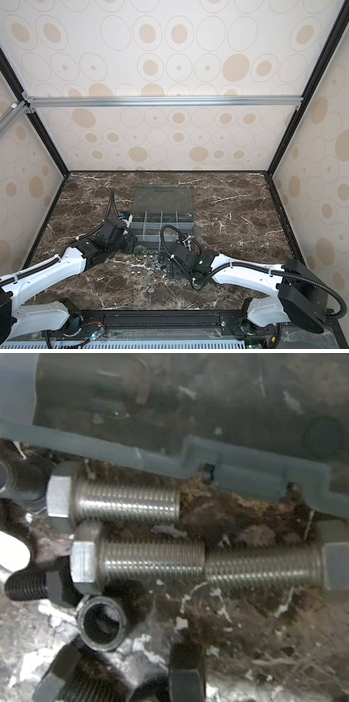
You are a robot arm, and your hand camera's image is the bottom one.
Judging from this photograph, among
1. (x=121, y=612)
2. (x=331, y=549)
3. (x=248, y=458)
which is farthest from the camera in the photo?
(x=121, y=612)

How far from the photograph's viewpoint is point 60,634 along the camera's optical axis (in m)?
0.16

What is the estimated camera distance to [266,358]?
14.2 centimetres

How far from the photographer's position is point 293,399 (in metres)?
0.14

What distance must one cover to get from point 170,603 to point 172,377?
8.7 centimetres

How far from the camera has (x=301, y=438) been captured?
14.1 centimetres

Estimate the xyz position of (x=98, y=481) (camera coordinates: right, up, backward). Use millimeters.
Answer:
(-29, 17, -138)

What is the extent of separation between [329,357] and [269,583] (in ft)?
0.28

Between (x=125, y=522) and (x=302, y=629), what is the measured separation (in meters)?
0.08

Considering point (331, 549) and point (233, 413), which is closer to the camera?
point (331, 549)

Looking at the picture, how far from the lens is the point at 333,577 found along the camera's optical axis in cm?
11.9

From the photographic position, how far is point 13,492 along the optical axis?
0.13 metres

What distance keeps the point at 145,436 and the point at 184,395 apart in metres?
0.02

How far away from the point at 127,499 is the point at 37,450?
54 mm

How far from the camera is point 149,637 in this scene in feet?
0.50

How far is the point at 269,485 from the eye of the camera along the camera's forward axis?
0.10 m

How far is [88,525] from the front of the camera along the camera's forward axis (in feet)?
0.46

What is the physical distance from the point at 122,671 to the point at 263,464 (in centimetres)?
10.4

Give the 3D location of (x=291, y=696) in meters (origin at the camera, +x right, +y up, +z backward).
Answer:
(0.045, -0.061, -0.145)

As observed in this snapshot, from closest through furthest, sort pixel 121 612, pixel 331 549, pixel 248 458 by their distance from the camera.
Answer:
1. pixel 248 458
2. pixel 331 549
3. pixel 121 612

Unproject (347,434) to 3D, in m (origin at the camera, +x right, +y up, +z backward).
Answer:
(0.066, 0.033, -0.138)

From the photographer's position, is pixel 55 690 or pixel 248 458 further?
pixel 55 690
